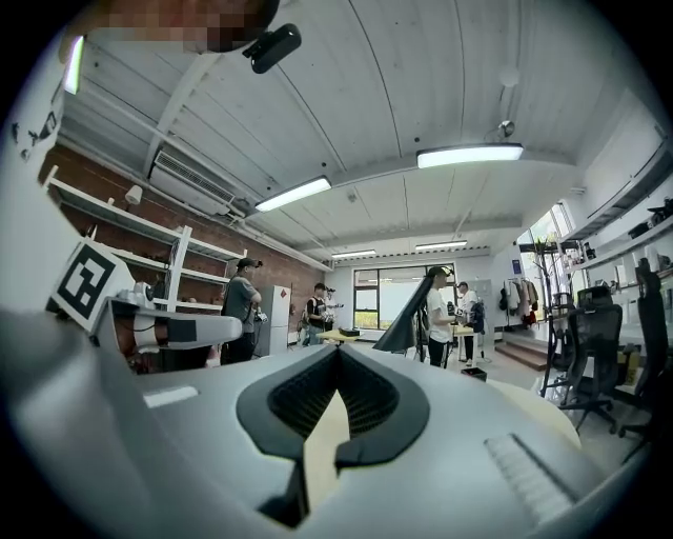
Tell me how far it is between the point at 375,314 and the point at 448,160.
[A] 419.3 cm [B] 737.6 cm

[A]

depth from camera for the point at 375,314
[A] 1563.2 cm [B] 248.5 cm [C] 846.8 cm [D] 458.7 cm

[D]

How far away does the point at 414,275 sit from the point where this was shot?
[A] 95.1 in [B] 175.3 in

[B]

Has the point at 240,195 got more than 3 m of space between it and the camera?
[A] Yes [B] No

[B]

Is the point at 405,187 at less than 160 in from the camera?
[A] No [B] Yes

[B]

